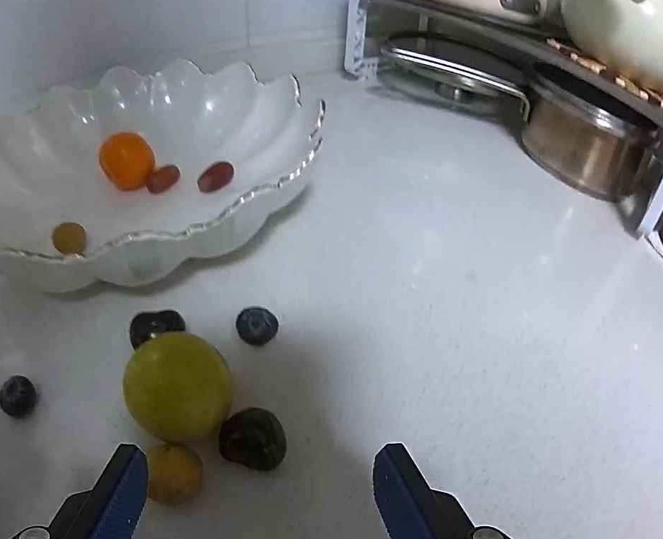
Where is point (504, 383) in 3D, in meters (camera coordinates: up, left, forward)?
(-0.060, -0.098, 0.226)

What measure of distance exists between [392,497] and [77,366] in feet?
0.617

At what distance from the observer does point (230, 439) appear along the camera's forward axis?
0.548ft

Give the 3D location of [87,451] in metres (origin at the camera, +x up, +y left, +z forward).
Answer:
(-0.084, 0.114, 0.170)

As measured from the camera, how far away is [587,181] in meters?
0.398

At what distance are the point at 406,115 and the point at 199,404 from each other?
1.352ft

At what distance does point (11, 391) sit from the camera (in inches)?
6.78

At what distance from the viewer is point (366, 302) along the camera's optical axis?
0.848ft

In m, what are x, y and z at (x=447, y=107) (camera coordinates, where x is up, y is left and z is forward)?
(0.206, -0.150, 0.516)

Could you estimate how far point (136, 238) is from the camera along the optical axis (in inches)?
6.92

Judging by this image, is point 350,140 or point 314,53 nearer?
point 350,140

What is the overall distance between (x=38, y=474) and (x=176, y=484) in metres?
0.079

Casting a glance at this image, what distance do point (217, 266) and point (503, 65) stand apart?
515 millimetres

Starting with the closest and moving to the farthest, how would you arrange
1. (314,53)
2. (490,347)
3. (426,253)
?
(490,347) → (426,253) → (314,53)

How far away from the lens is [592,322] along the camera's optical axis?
27.1cm

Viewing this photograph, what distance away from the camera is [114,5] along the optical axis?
35.3 centimetres

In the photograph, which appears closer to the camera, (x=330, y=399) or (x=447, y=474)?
(x=447, y=474)

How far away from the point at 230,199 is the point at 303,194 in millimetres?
58

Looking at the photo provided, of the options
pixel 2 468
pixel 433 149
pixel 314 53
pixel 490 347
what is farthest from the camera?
pixel 314 53

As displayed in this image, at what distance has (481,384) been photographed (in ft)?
0.736

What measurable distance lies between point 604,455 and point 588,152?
0.304 m

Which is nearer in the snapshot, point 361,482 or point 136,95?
point 361,482

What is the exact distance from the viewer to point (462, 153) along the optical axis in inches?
16.57
